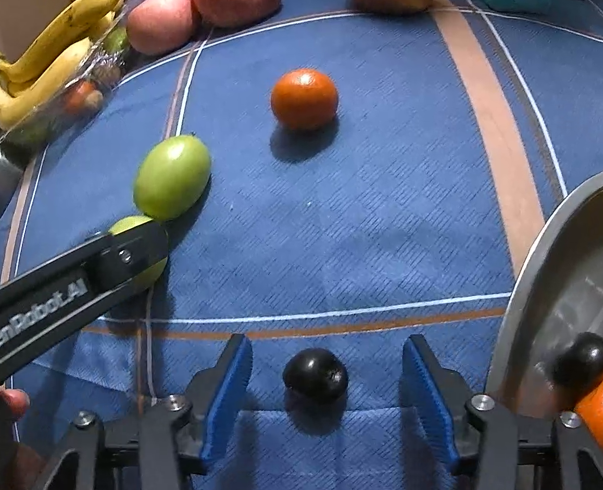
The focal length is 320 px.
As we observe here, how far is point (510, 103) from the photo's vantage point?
0.149 metres

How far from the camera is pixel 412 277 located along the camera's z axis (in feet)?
0.445

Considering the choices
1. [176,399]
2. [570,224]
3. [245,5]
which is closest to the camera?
[176,399]

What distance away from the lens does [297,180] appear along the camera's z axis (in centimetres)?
16.5

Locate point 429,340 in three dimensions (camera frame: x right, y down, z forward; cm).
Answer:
(5.5, 4.1, 12.6)

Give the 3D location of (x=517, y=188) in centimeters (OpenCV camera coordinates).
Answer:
(11.0, -3.0, 13.5)

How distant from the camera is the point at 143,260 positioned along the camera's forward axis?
0.420 feet

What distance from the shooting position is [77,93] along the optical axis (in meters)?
0.219

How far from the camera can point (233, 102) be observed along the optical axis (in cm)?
19.5

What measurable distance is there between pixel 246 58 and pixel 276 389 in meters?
0.220

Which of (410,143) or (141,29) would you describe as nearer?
(410,143)

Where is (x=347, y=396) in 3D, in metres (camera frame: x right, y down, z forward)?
(0.019, 0.066, 0.127)

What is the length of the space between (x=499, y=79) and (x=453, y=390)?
18.8cm

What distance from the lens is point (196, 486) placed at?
12.7 centimetres

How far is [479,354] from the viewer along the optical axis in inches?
4.64

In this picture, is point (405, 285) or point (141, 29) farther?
point (141, 29)

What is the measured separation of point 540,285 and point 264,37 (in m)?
0.246

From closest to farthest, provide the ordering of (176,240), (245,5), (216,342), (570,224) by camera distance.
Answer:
(570,224) → (216,342) → (176,240) → (245,5)

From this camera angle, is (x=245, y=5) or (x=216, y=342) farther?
(x=245, y=5)

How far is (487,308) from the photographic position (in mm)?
123

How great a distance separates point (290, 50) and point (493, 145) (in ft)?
0.498

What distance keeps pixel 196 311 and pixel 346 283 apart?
0.078 meters

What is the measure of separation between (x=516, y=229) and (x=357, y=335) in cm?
9.3
